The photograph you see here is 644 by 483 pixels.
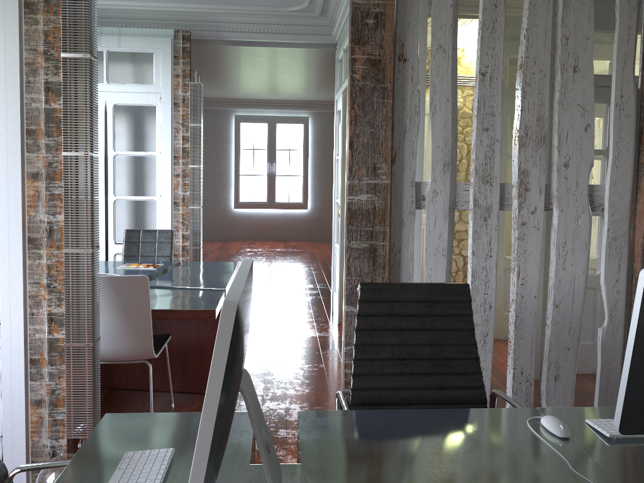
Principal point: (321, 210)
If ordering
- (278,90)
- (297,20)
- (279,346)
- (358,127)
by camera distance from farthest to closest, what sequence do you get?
(278,90)
(297,20)
(279,346)
(358,127)

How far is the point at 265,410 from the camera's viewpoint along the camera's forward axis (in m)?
3.34

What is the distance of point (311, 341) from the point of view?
15.6ft

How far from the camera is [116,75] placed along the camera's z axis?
565cm

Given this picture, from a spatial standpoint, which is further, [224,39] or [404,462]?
[224,39]

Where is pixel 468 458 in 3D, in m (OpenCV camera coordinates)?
(0.36, 0.60, 1.35)

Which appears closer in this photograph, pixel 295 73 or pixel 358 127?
pixel 358 127

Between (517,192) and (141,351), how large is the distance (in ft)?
6.46

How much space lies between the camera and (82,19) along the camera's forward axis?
226 centimetres

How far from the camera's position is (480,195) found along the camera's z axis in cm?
238

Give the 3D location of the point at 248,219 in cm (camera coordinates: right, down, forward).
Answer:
(-158, 20, 1202)

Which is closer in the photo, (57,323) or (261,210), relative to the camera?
(57,323)

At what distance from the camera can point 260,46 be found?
19.6ft

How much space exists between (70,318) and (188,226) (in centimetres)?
315

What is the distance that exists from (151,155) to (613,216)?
13.8 ft

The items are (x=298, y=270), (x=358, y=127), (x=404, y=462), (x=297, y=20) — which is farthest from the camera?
(x=298, y=270)

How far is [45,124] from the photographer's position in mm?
2281

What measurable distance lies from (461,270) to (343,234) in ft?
5.11

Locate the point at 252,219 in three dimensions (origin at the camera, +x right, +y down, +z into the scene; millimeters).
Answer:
(-1500, 190, 12022)

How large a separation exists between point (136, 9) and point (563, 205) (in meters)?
4.50

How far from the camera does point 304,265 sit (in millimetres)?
8820

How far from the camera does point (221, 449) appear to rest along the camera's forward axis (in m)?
0.95

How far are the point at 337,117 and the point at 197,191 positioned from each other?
1574mm
